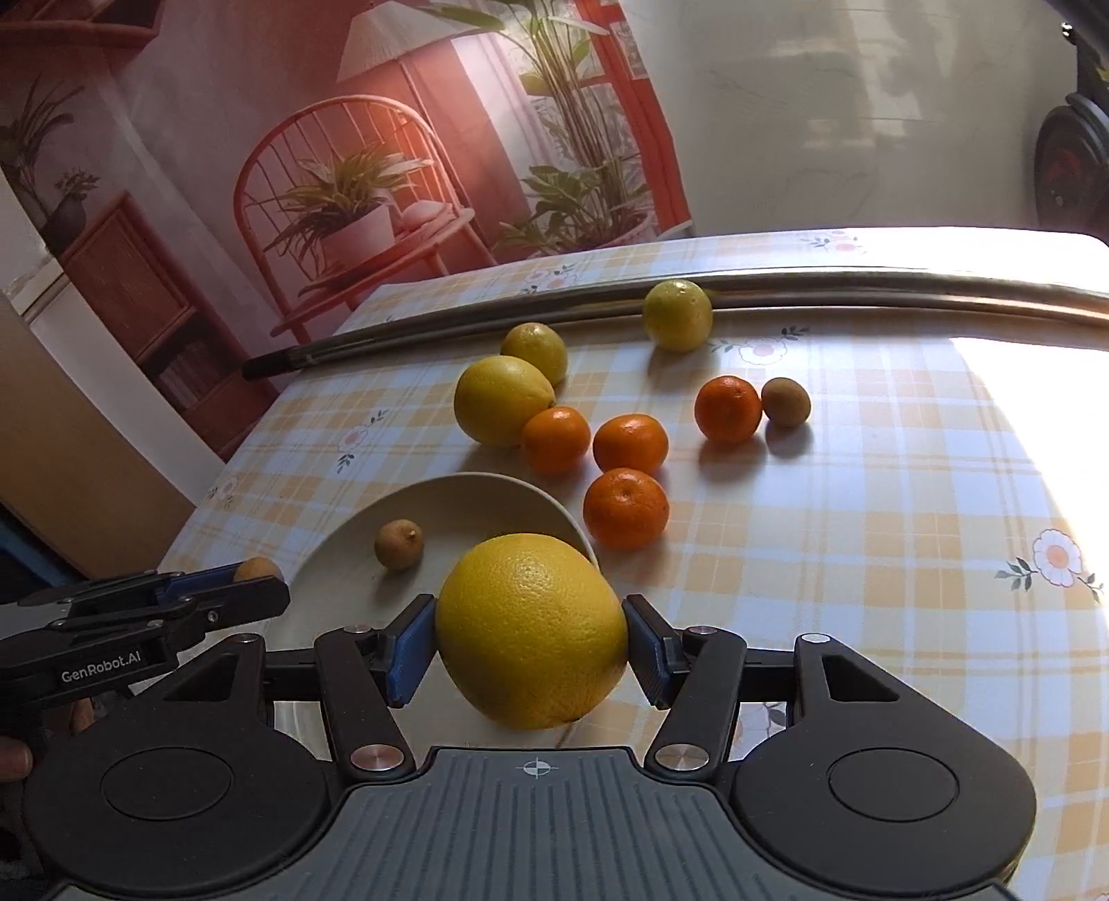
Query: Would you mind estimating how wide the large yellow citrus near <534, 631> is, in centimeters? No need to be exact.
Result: It's about 4 cm across.
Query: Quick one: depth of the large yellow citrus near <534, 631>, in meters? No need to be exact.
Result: I'd estimate 0.11 m.
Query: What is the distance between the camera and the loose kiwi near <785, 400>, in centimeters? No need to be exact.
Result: Close to 24 cm.
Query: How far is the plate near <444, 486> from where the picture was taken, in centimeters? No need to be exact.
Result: Somewhere near 29 cm.
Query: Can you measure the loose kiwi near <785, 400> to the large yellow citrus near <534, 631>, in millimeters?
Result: Just about 197 mm.
